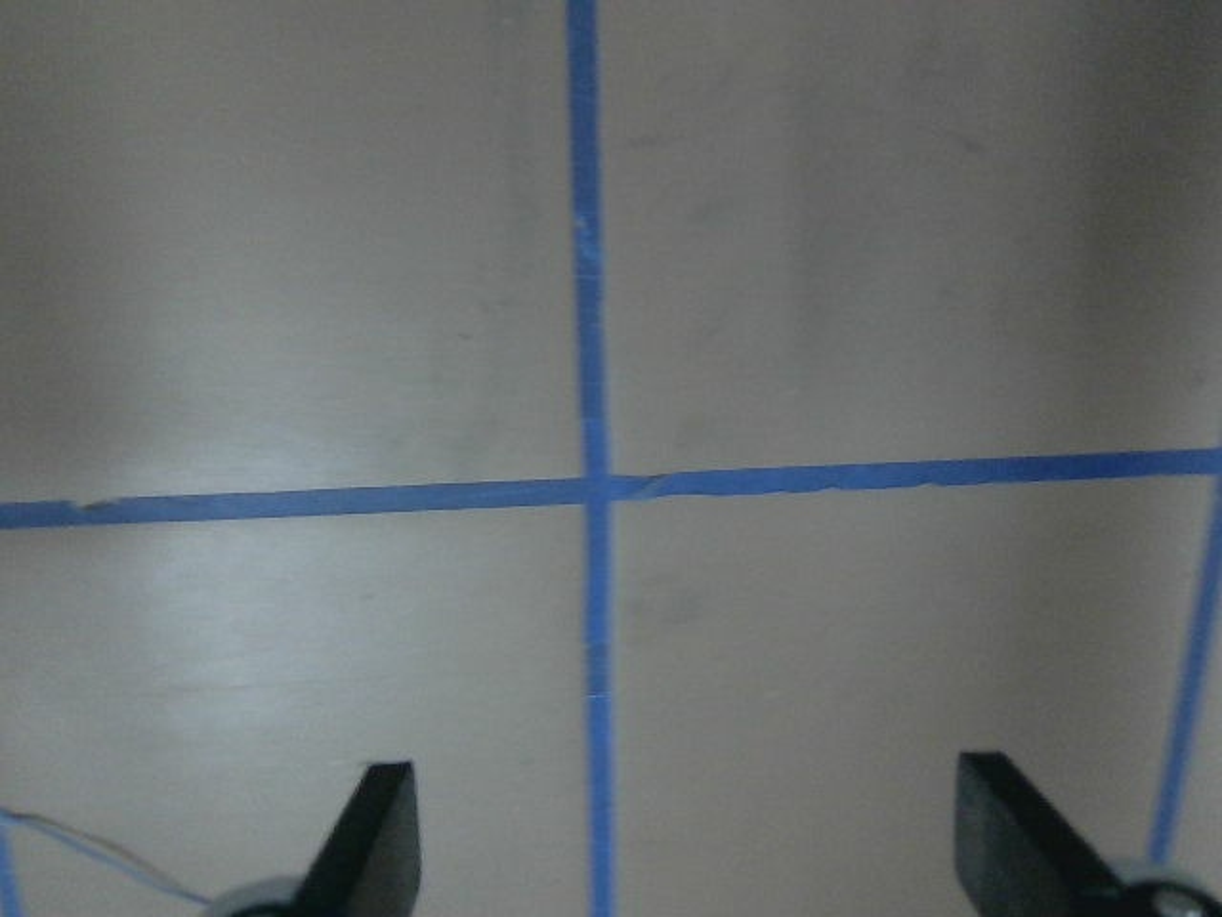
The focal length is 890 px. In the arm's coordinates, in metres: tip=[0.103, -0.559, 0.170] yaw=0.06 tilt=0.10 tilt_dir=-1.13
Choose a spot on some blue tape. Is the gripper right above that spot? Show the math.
Blue tape: at (1194, 673)
Spot straight below the gripper: (632, 525)
Error right in the image: about 0.228 m
Error up in the image: about -0.073 m
Image right, in the arm's axes = (cos(yaw), sin(yaw)) = (cos(0.06), sin(0.06)) = (0.998, 0.060)
Image up, in the arm's axes = (-sin(yaw), cos(yaw)) = (-0.060, 0.998)
Move = error right * image right + error up * image up = 0.228 * (0.998, 0.060) + (-0.073) * (-0.060, 0.998) = (0.232, -0.059) m
Goal = tip + move = (0.103, -0.559) + (0.232, -0.059) = (0.335, -0.618) m
Distance to move = sqrt(0.232^2 + (-0.059)^2) = 0.239 m
Lined up (within 0.02 m)? 0.239 >= 0.02, so no
